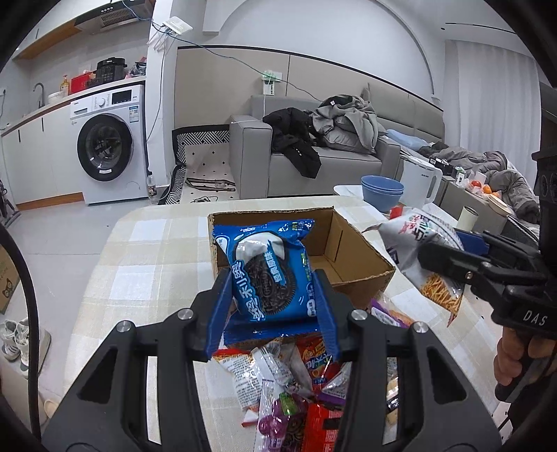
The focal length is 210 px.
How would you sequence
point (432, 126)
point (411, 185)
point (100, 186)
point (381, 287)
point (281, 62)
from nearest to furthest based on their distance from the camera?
point (381, 287) < point (411, 185) < point (100, 186) < point (281, 62) < point (432, 126)

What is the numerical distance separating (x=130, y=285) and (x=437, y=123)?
5.34 metres

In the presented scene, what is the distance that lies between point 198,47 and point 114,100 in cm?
121.0

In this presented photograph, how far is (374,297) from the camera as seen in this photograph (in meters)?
0.34

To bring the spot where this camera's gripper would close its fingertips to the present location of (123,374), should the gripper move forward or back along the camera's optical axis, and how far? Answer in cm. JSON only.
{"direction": "back", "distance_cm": 8.8}

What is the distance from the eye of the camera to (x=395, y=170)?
2469mm

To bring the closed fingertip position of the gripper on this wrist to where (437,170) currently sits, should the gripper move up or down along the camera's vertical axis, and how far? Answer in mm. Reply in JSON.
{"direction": "up", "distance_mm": 369}

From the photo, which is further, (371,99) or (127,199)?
(371,99)

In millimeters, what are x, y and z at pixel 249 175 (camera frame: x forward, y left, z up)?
(2041, 242, 449)

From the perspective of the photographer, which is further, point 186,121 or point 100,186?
point 186,121

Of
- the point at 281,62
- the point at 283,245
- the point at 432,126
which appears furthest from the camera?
the point at 432,126

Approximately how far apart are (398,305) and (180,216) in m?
0.66

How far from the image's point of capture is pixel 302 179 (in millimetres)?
2205

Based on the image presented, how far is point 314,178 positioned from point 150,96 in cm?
185.4

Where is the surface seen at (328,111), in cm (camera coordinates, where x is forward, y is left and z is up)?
(240.8, -66.4, 138.2)

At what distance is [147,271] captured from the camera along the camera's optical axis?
43.7cm

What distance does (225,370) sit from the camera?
0.905ft

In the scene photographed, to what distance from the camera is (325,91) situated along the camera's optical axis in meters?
2.65

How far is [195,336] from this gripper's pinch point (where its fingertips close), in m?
0.07

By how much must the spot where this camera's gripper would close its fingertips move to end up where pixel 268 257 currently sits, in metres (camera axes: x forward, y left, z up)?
(-0.004, 0.004, 0.014)

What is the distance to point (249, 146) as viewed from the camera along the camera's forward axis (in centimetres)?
189.0

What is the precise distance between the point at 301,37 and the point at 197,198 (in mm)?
2521

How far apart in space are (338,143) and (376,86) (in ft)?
5.00

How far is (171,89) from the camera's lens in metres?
1.89

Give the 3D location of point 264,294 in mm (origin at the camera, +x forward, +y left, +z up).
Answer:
(118, 6, -41)

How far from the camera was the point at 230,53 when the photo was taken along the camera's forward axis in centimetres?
203.4
